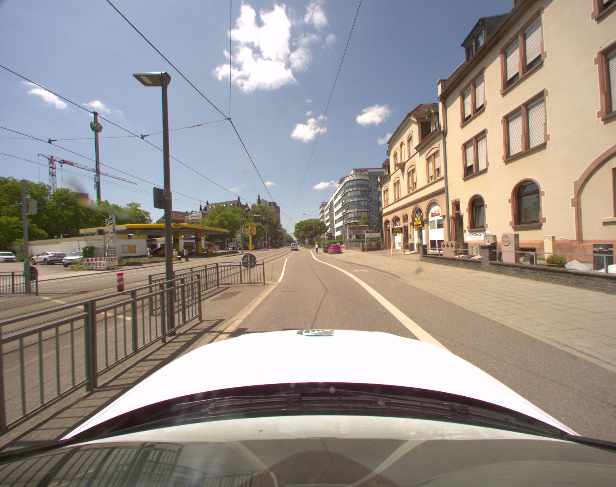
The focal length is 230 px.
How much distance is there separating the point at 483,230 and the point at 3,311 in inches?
785

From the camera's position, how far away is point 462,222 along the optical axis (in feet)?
52.4

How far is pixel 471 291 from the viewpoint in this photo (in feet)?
21.3

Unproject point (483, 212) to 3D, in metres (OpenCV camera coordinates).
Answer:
(10.30, -1.75, 13.82)

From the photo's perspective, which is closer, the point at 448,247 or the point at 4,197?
the point at 448,247

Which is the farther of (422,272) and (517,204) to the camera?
(517,204)

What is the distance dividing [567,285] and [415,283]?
3731 mm

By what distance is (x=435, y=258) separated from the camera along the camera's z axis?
12.8 metres

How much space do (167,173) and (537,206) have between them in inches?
571

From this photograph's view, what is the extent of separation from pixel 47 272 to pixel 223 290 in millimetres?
20928

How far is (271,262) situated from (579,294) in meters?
17.7

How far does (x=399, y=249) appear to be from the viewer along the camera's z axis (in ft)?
85.2

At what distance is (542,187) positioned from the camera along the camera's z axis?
969 cm

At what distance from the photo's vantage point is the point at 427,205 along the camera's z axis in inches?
763

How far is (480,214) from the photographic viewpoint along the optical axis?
1424 centimetres

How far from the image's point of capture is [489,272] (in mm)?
8699

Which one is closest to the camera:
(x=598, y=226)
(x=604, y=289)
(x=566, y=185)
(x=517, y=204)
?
(x=604, y=289)

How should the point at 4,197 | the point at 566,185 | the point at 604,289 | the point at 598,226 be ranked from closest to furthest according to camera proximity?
the point at 604,289, the point at 598,226, the point at 566,185, the point at 4,197

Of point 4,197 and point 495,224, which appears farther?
point 4,197

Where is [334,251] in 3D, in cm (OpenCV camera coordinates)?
(324, 137, 3433)

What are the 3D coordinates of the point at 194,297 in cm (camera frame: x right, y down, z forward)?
(-234, 109, 459)

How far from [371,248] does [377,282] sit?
79.9 feet

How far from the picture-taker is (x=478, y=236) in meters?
13.7
